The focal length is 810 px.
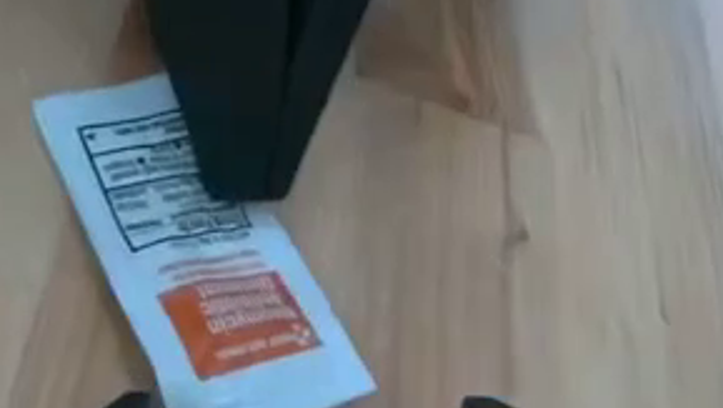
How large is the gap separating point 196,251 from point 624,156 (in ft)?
0.315

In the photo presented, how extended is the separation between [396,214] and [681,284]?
6.0cm

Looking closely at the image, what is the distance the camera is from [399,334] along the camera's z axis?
0.132 meters

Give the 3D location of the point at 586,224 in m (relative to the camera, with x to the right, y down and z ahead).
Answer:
(0.042, 0.004, 0.163)

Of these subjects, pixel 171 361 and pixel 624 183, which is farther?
pixel 624 183

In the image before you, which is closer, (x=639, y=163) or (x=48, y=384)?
(x=48, y=384)

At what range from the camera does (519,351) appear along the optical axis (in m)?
0.140

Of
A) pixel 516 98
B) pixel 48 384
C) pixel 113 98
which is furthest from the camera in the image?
pixel 516 98

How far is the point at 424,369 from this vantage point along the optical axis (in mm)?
131

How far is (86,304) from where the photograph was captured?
0.366 feet

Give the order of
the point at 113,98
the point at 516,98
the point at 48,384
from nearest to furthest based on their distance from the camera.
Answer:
the point at 48,384
the point at 113,98
the point at 516,98

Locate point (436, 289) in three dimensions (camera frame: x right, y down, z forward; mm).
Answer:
(12, 15, 140)

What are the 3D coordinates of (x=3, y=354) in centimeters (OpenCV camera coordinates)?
(-4.8, 2.0, 10.3)

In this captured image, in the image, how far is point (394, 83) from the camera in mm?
160

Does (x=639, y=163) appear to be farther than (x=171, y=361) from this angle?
Yes

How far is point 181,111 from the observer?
0.124 meters

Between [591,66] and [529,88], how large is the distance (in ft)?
0.067

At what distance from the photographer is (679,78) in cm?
19.8

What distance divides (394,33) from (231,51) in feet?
0.180

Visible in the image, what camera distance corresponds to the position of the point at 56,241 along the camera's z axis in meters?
0.115

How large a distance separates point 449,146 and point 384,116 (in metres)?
0.014

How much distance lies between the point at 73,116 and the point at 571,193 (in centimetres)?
9.5

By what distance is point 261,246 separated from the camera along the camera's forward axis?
5.08 inches
